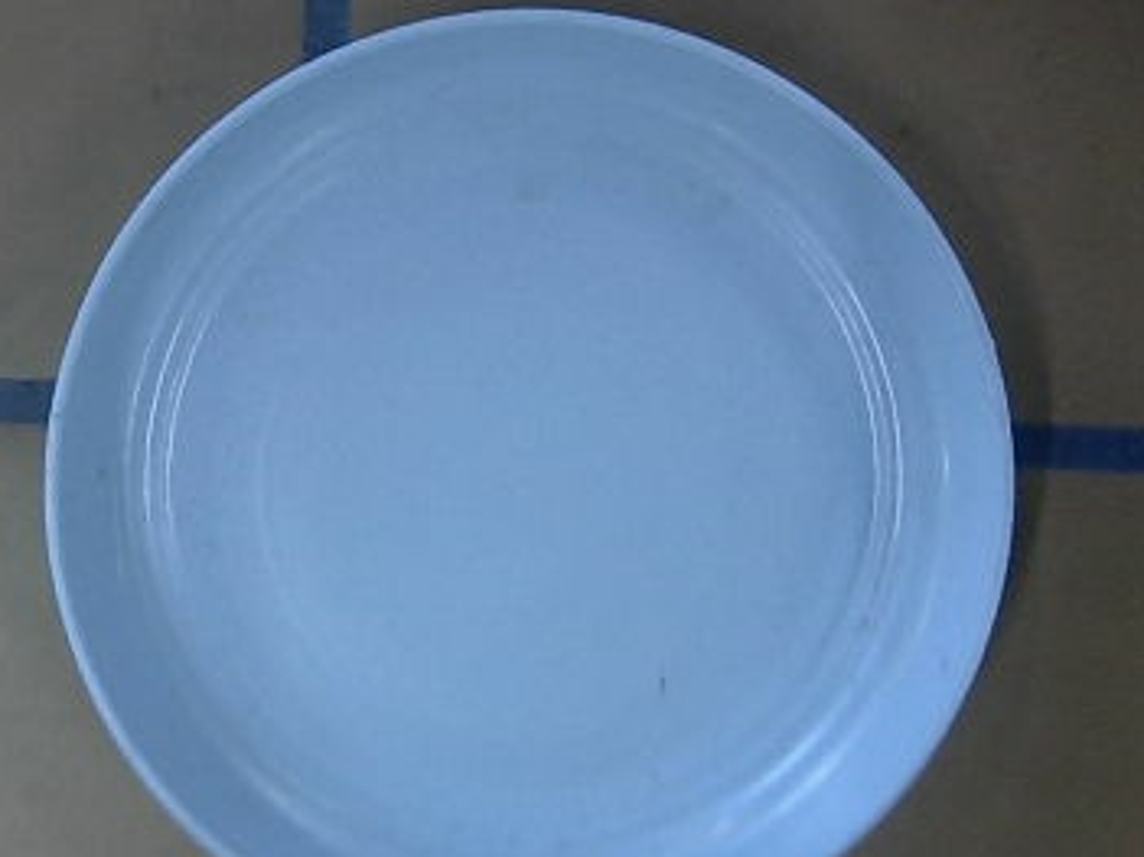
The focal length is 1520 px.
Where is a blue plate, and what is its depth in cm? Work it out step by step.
Location: (529, 451)
Endpoints: (47, 488), (1012, 488)
Span in the image = 1012 - 47 = 965 px
Physical span ≈ 20.4 cm
Distance = focal length × physical span / span in the image = 1520 × 20.4 / 965 = 32.1 cm
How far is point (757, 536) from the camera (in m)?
0.334
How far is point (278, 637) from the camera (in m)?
0.339
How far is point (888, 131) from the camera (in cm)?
32.7
